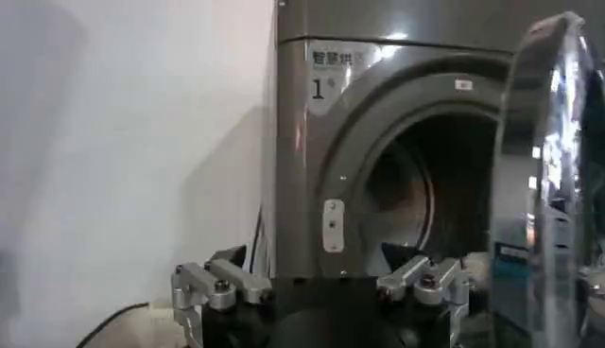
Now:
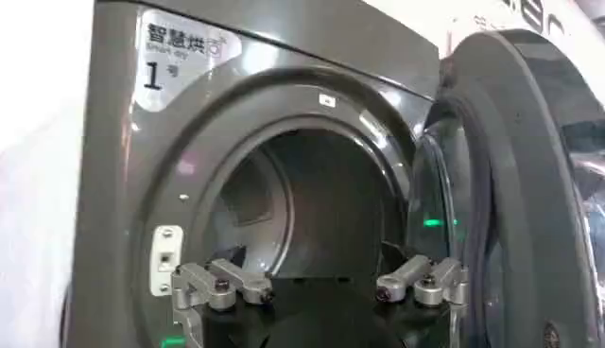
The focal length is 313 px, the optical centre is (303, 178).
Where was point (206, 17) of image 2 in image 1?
[352, 36]
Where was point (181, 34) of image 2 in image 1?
[335, 54]
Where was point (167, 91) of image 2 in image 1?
[328, 99]
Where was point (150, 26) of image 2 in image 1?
[314, 53]
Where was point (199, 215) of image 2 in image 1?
[356, 191]
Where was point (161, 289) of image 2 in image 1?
[331, 247]
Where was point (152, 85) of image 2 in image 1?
[318, 96]
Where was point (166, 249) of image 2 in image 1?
[332, 217]
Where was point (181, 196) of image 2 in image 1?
[342, 177]
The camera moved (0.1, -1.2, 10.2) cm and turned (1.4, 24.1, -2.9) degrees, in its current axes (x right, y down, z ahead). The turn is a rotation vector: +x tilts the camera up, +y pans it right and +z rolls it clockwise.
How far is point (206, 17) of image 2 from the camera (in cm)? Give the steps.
In image 1: (352, 36)
Lens distortion: small
Without the rotation = (352, 36) rotated by (-1.4, -24.1, 2.9) degrees = (225, 42)
Parallax in y = 42 - 17 = 25 px
Pixels from centre = 42 - 178 = -136 px
Depth = (focal length · move down - pixels from centre · move ahead) / parallax = (313 · (-1.2) - (-136) · 10.2) / 25 = (-375.6 - (-1387.2)) / 25 = 1011.6 / 25 = 40.5 cm
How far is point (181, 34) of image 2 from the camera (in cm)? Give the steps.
In image 1: (335, 54)
Lens distortion: small
Without the rotation = (335, 54) rotated by (-1.4, -24.1, 2.9) degrees = (207, 56)
Parallax in x = 207 - 181 = 26 px
Pixels from centre = 207 - 303 = -96 px
Depth = (focal length · move right - pixels from centre · move ahead) / parallax = (313 · 0.1 - (-96) · 10.2) / 26 = (31.3 - (-979.2)) / 26 = 1010.5 / 26 = 38.9 cm
